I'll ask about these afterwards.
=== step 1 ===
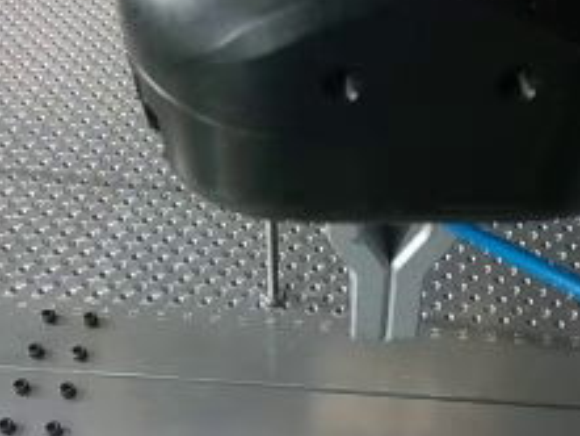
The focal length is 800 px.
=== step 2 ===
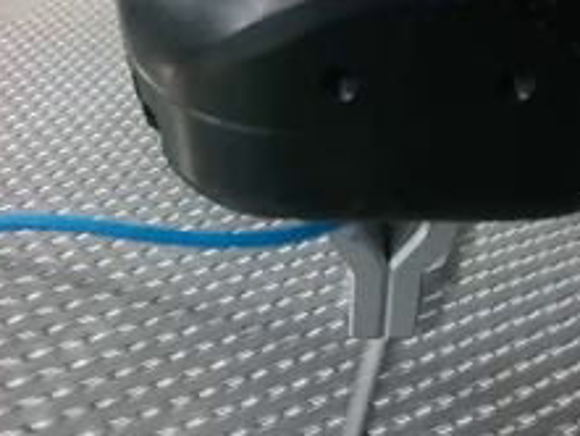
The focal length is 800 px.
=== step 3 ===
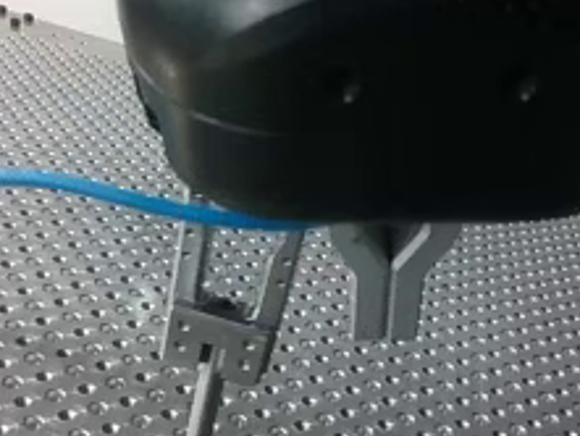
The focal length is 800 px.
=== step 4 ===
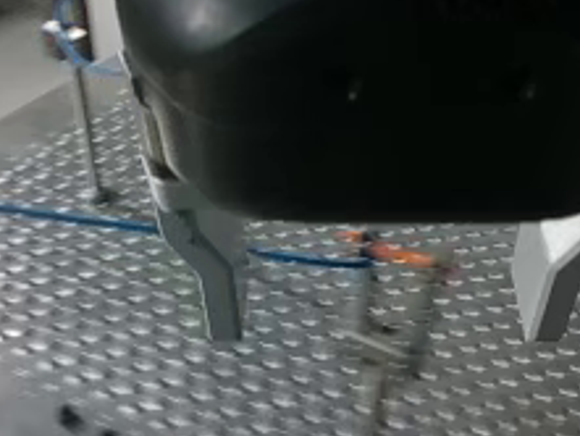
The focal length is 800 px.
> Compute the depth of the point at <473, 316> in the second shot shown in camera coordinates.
Looks like 43.8cm.
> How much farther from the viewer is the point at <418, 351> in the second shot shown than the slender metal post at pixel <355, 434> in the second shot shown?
12.3cm farther.
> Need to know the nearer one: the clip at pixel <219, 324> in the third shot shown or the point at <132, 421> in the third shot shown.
Pretty sure it's the clip at pixel <219, 324> in the third shot shown.
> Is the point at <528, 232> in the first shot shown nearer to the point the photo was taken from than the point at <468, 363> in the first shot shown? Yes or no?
No
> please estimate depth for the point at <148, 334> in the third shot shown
Roughly 41.8cm from the viewpoint.
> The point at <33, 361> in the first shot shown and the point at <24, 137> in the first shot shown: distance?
Roughly 24.7cm in a straight line.
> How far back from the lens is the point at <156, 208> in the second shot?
About 49.2cm.
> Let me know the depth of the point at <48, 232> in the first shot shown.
64.1cm or so.
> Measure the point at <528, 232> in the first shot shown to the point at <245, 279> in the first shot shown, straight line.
Best guess: 23.3cm.
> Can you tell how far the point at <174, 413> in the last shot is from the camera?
Somewhere near 42.2cm.
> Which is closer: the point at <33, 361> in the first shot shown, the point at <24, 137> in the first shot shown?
the point at <33, 361> in the first shot shown
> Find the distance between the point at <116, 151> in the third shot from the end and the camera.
I'd estimate 54.9cm.
